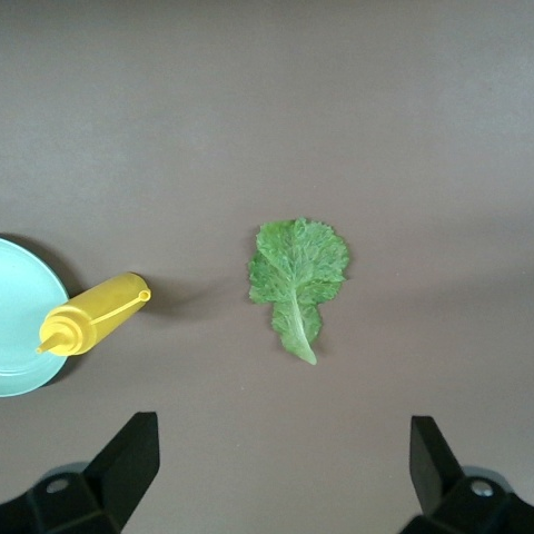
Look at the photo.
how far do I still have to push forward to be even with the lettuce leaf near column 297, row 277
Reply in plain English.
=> The approach-axis offset between the TCP and the lettuce leaf near column 297, row 277 is 340 mm.
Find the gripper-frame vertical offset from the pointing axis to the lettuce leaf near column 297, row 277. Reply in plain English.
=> In the end effector frame, the vertical misalignment between the approach axis and the lettuce leaf near column 297, row 277 is 10 mm up.
